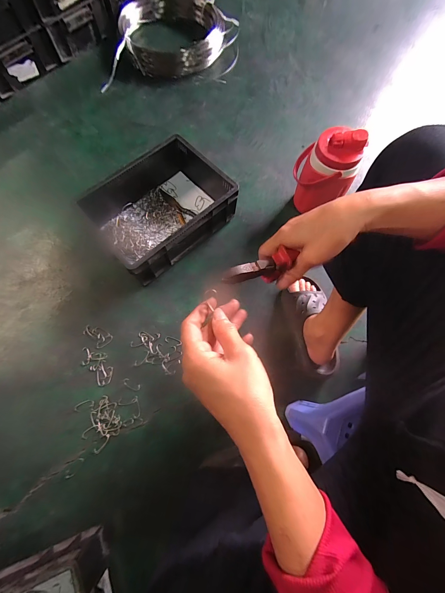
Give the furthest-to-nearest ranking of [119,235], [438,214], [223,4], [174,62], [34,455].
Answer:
[223,4], [174,62], [119,235], [34,455], [438,214]

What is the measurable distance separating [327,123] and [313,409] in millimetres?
903

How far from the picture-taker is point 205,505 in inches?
20.90

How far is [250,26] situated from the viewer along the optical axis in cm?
100.0

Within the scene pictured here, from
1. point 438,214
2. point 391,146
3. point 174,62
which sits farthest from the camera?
point 174,62

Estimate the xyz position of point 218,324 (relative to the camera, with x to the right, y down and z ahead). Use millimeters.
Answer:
(-4, 26, 243)

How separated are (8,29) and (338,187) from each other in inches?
42.18

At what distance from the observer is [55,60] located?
3.011 ft

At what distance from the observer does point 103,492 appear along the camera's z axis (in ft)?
1.717

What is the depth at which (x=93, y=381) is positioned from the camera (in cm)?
59.3

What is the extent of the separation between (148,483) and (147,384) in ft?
0.634

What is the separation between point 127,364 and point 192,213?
0.433 metres

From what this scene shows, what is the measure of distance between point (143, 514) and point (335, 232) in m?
0.615

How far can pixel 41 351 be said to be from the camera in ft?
2.022

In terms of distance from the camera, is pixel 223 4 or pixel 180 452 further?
pixel 223 4

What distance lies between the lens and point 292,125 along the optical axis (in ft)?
2.822

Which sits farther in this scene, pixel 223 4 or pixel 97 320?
pixel 223 4

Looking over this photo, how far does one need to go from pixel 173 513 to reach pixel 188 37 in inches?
60.55

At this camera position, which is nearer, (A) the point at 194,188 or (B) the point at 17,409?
(B) the point at 17,409

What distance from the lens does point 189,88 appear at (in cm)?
91.9

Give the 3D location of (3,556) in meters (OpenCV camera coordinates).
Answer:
(-0.404, 0.479, 0.484)

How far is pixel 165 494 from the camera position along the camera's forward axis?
0.536m

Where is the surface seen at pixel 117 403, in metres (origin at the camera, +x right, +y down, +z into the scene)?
(-0.231, 0.237, 0.580)
